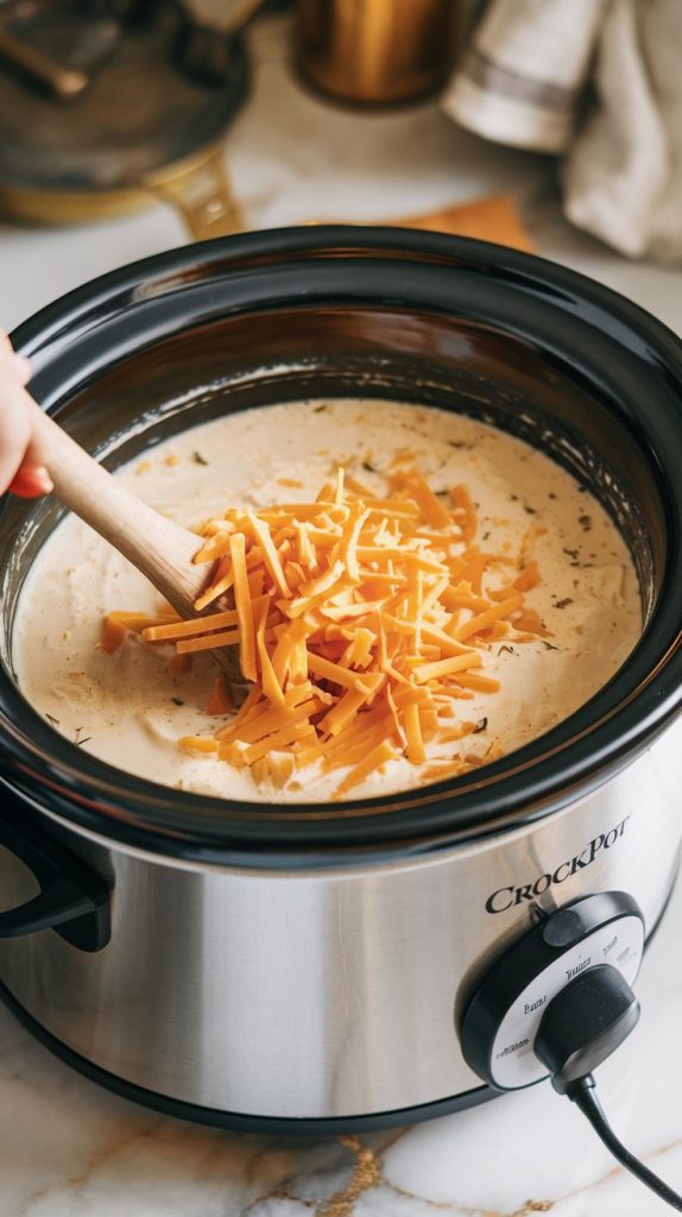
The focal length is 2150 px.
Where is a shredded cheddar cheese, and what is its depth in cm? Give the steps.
Position in the image: (348, 626)
Edges: (103, 649), (537, 575)
Size in the image = √((537 - 103)² + (649 - 575)²) = 440 px
Real size ≈ 16.7 cm
Depth = focal length × real size / size in the image = 2150 × 16.7 / 440 = 81.6 cm
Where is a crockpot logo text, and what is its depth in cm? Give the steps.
Position in the image: (555, 875)
Edges: (487, 912), (629, 818)
Size in the image = √((629 - 487)² + (912 - 818)²) = 170 px
Real size ≈ 5.9 cm
Depth = focal length × real size / size in the image = 2150 × 5.9 / 170 = 74.6 cm
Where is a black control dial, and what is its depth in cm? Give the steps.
Position in the image: (543, 979)
Edges: (471, 1067), (626, 895)
Size in the image = √((626 - 471)² + (1067 - 895)²) = 232 px
Real size ≈ 8.3 cm
Depth = focal length × real size / size in the image = 2150 × 8.3 / 232 = 76.9 cm
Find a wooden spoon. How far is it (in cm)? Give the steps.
Position in the image: (126, 523)
Edges: (24, 395), (244, 681)
Size in the image = √((244 - 24)² + (681 - 395)²) = 361 px
Real size ≈ 13.5 cm
Depth = focal length × real size / size in the image = 2150 × 13.5 / 361 = 80.4 cm
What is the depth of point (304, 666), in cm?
79.3
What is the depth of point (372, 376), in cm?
95.8
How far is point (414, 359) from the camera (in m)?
0.942
